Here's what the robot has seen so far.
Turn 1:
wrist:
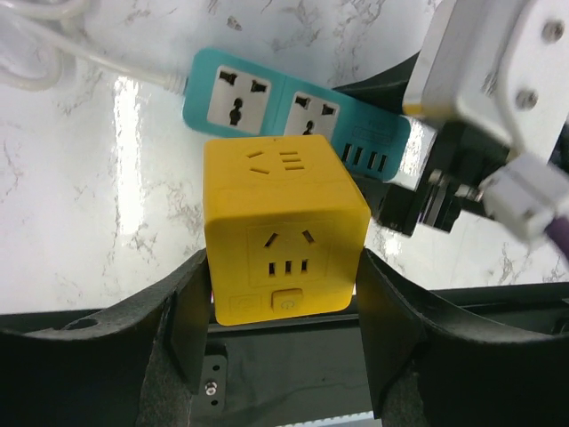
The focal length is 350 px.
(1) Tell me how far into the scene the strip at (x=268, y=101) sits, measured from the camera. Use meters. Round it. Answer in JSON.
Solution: {"result_m": 0.22}
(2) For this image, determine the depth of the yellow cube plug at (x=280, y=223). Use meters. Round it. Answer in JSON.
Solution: {"result_m": 0.12}
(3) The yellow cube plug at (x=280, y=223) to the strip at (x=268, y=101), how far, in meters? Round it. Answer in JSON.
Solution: {"result_m": 0.13}
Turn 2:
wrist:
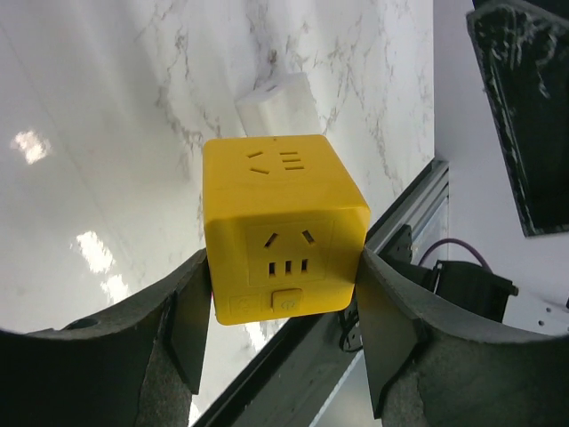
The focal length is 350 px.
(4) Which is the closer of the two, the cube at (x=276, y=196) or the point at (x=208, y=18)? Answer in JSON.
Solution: {"result": "cube at (x=276, y=196)"}
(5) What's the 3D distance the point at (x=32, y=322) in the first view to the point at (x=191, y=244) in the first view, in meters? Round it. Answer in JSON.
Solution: {"result_m": 0.13}
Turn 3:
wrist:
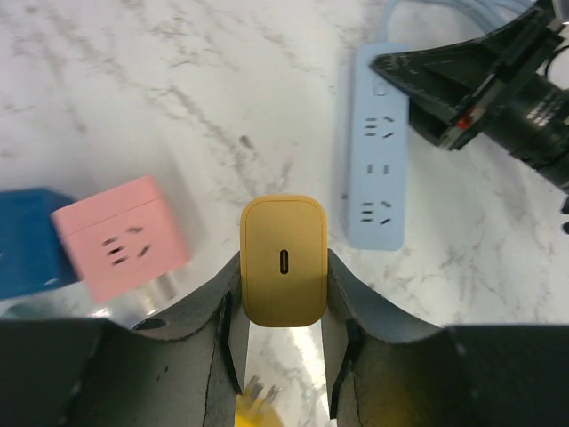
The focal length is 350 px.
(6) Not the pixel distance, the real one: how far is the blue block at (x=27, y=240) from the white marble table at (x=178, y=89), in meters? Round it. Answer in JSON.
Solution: {"result_m": 0.15}
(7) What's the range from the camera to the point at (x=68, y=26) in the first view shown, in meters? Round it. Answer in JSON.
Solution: {"result_m": 0.21}
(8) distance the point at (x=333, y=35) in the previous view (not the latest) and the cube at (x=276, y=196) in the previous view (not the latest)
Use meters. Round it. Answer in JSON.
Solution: {"result_m": 0.26}
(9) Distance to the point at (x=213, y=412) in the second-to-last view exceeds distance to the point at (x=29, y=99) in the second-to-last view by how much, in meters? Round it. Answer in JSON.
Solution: {"result_m": 0.12}
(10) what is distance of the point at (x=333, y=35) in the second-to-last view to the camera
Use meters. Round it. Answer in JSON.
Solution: {"result_m": 0.32}
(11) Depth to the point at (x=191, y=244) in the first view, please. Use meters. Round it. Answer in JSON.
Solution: {"result_m": 0.28}
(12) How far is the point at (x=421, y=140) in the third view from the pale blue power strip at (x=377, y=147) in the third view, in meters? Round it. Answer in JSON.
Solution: {"result_m": 0.07}
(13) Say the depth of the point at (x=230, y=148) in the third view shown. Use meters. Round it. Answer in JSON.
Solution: {"result_m": 0.28}
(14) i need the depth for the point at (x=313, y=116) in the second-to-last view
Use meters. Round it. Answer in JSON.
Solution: {"result_m": 0.26}
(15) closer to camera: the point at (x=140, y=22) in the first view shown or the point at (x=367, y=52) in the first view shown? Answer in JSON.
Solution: {"result": "point at (x=140, y=22) in the first view shown"}
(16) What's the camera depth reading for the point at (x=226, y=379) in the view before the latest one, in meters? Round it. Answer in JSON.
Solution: {"result_m": 0.28}
